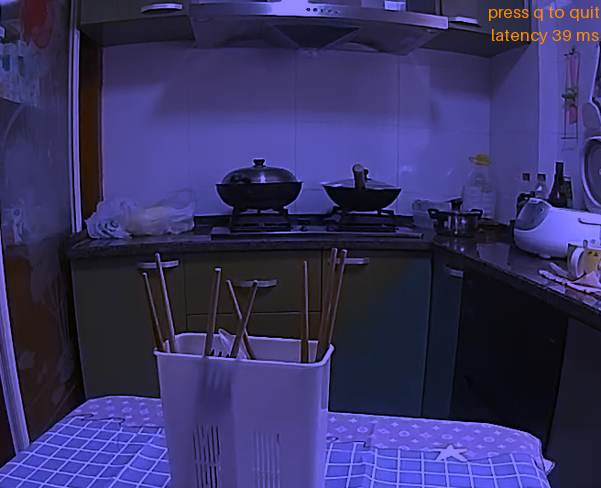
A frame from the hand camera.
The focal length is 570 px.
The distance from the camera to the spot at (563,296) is 1.11m.
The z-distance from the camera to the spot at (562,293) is 1.12m.
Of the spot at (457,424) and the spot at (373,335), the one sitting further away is the spot at (373,335).
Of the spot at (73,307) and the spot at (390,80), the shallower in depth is the spot at (73,307).
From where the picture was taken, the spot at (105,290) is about 1.87m away.
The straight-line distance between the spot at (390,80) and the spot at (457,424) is 2.03m.
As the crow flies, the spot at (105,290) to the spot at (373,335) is 0.96m.
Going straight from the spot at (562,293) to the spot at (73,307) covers 1.61m.
